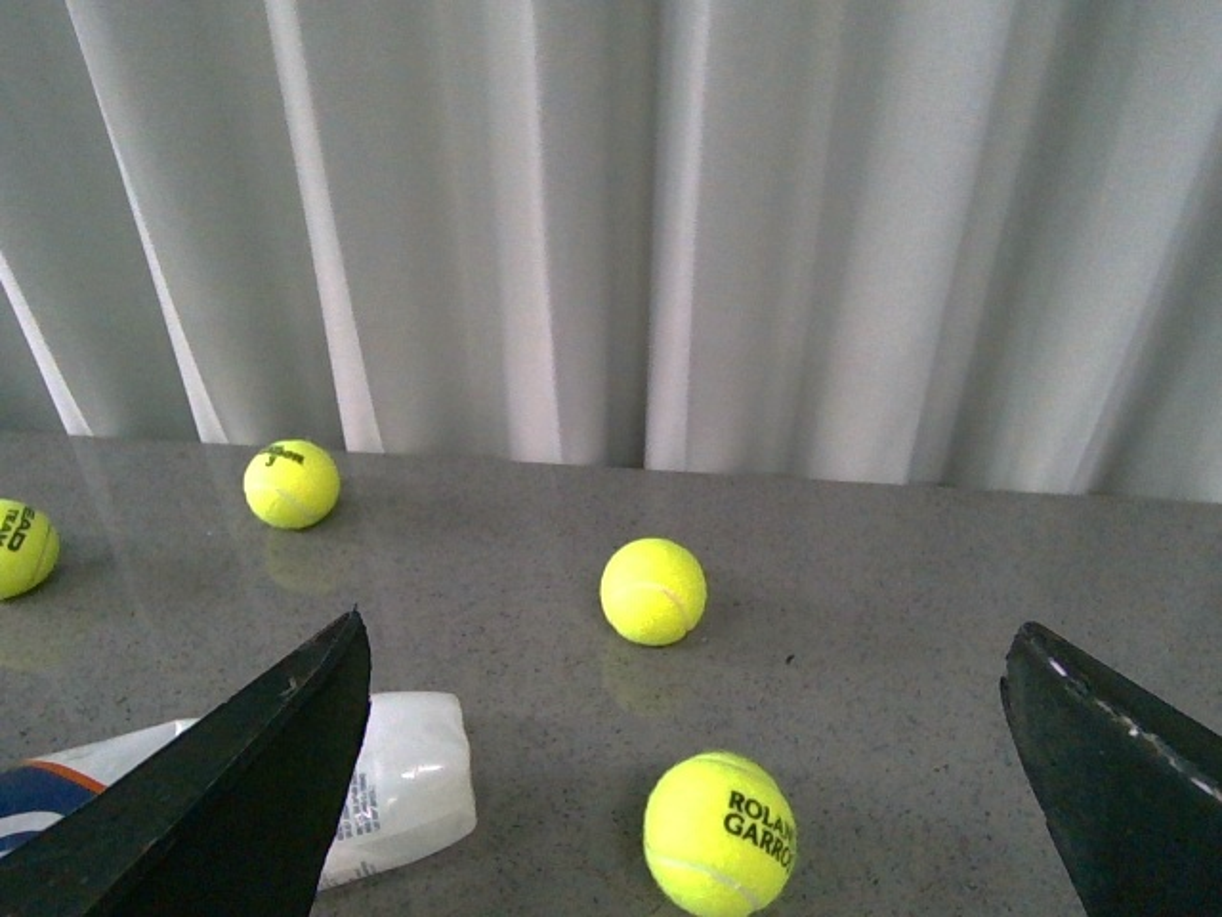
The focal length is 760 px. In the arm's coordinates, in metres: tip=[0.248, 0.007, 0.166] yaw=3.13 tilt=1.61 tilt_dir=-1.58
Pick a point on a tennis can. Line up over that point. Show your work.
Tennis can: pixel (403, 778)
Going straight down, the gripper lands: below the image
Offset right in the image ≈ -0.107 m
Offset up in the image ≈ 0.155 m
Image right, in the arm's axes = (cos(yaw), sin(yaw)) = (cos(3.13), sin(3.13)) = (-1.000, 0.012)
Image up, in the arm's axes = (-sin(yaw), cos(yaw)) = (-0.012, -1.000)
Move = offset right × image right + offset up × image up = -0.107 × (-1.000, 0.012) + 0.155 × (-0.012, -1.000) = (0.105, -0.156) m
New position = tip + move = (0.248, 0.007) + (0.105, -0.156) = (0.353, -0.149) m
Distance to move = √(0.105² + (-0.156)²) = 0.188 m
Lined up before the move (within 0.02 m)? 0.188 ≥ 0.02, so no
